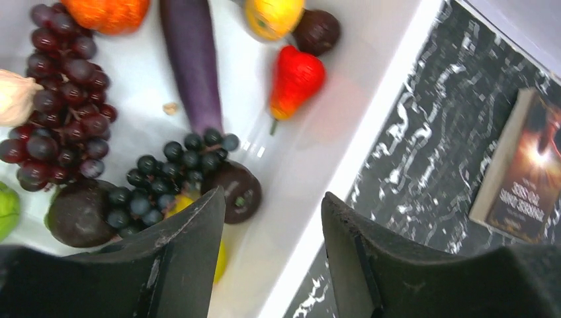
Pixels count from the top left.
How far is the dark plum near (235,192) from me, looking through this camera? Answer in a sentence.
The camera sees the dark plum near (235,192) at a depth of 0.275 metres.
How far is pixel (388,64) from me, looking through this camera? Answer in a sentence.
The camera sees pixel (388,64) at a depth of 0.212 metres.
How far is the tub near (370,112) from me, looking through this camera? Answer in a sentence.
The camera sees the tub near (370,112) at a depth of 0.209 metres.
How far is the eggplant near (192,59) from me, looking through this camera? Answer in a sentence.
The camera sees the eggplant near (192,59) at a depth of 0.269 metres.
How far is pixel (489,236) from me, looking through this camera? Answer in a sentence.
The camera sees pixel (489,236) at a depth of 0.436 metres.
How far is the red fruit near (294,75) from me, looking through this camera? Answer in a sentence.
The camera sees the red fruit near (294,75) at a depth of 0.285 metres.
